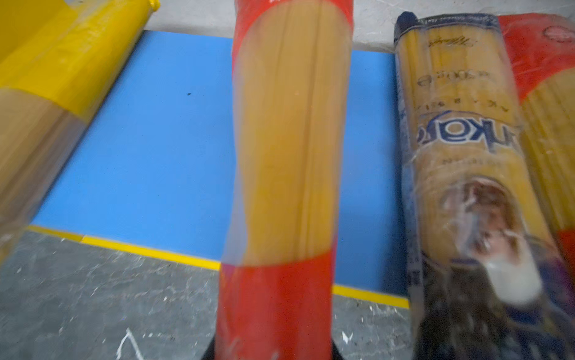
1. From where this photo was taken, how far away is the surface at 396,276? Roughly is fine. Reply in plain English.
125 mm, roughly.
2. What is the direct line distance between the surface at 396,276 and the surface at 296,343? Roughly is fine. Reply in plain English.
91 mm or so.
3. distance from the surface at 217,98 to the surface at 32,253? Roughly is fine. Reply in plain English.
I get 320 mm.
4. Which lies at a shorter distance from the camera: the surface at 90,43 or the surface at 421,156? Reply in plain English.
Pretty sure it's the surface at 421,156.
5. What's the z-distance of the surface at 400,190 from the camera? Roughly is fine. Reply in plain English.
Close to 148 mm.
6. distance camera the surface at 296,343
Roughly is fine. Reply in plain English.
58 mm from the camera.
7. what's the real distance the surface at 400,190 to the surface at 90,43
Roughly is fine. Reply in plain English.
That's roughly 266 mm.
